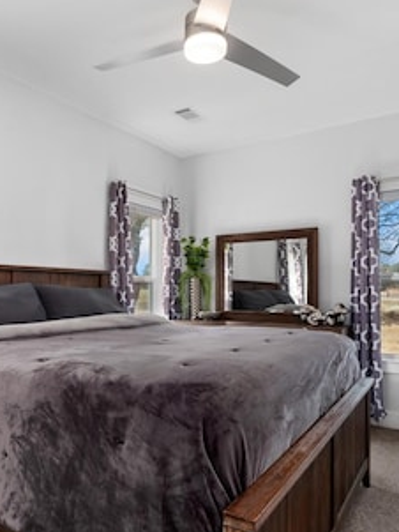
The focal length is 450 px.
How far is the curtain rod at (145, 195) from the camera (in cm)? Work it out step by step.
Edges: (127, 191), (161, 202)
Actual size ≈ 35.9 cm
Size in pixels = √((161 - 127)² + (202 - 191)²) = 36 px
Depth = focal length × actual size / size in pixels = 450 × 35.9 / 36 = 448.8 cm
